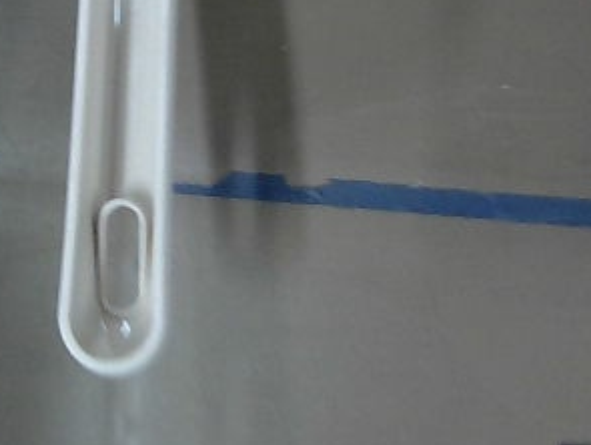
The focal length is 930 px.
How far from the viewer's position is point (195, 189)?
29.1 cm

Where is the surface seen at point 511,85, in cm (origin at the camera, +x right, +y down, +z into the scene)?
(6.6, -4.2, 29.1)

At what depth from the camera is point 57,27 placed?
0.947 ft

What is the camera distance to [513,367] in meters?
0.294

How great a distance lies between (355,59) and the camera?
0.951 feet

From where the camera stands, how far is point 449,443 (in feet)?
0.966

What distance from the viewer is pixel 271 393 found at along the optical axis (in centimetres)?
29.4

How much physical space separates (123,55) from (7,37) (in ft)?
0.132

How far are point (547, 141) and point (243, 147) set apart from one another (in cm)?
9.3

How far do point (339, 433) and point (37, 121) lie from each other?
13.5cm

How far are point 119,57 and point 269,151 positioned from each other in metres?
0.056

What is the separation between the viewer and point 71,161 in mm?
287

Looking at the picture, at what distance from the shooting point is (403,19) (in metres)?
0.290

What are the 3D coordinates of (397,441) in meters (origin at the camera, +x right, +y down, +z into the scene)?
(0.030, 0.066, 0.295)

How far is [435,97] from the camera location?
0.291 m

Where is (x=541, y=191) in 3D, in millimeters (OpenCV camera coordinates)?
(74, -10, 293)

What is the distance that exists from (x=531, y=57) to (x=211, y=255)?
116 millimetres

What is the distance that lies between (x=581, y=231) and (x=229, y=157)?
10.9 centimetres
